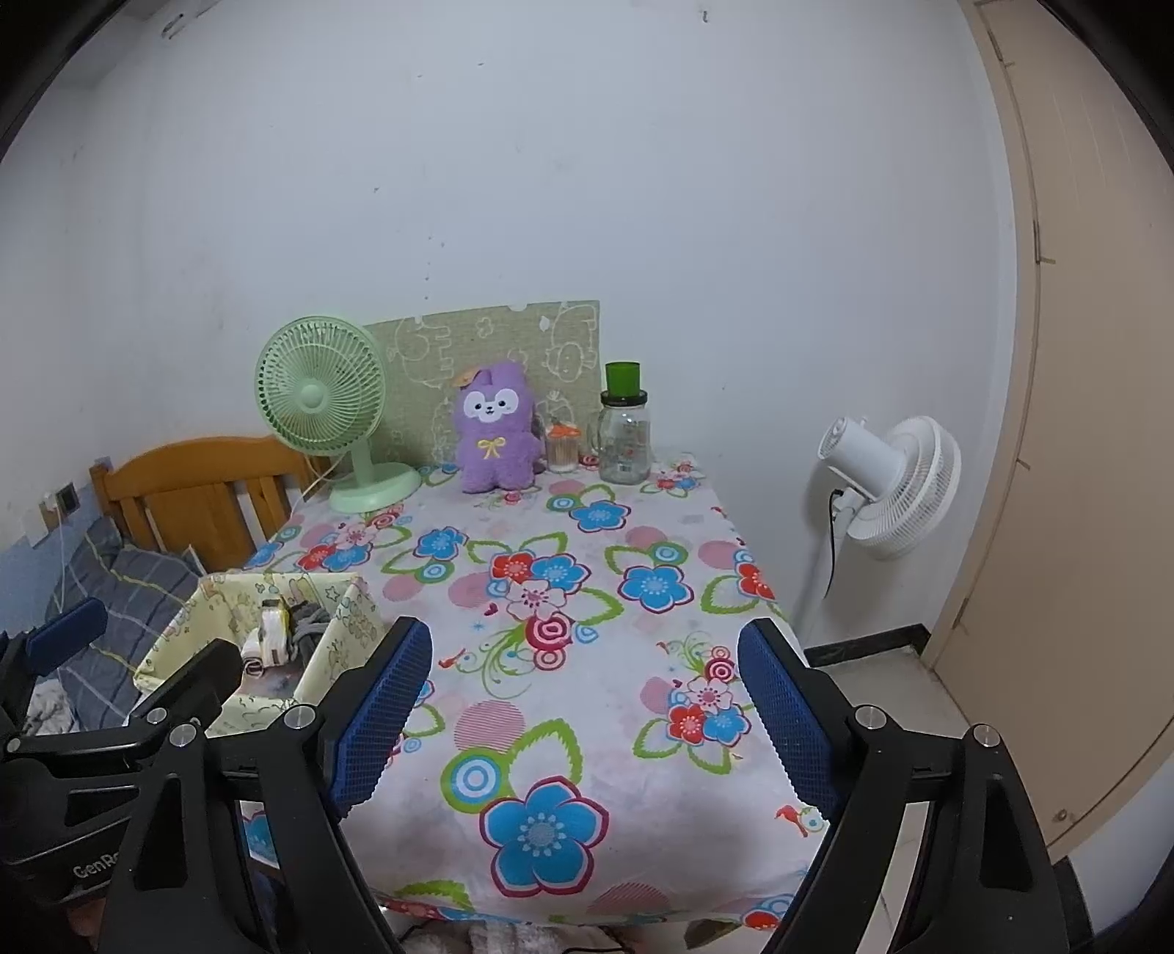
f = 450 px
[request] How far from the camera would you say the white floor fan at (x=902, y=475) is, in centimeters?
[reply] Approximately 66.1 cm.
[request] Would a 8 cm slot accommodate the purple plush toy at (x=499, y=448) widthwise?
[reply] No.
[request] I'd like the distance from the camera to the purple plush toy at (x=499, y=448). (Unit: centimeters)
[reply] It's about 70.1 cm away.
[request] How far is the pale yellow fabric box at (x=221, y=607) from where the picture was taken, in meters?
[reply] Roughly 0.349 m.
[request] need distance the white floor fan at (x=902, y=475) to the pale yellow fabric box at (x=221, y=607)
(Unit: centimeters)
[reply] Estimated: 100.8 cm.
